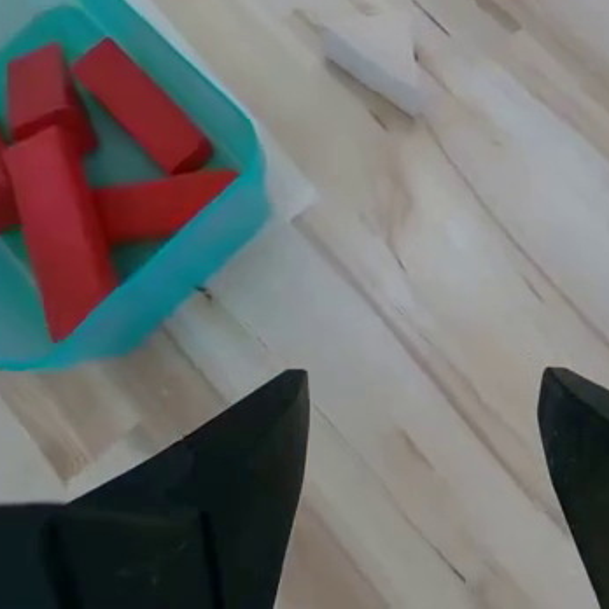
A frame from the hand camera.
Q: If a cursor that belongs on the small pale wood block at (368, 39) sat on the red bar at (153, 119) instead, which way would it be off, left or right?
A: Left.
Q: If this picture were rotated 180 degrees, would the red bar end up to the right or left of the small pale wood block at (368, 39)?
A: Right.
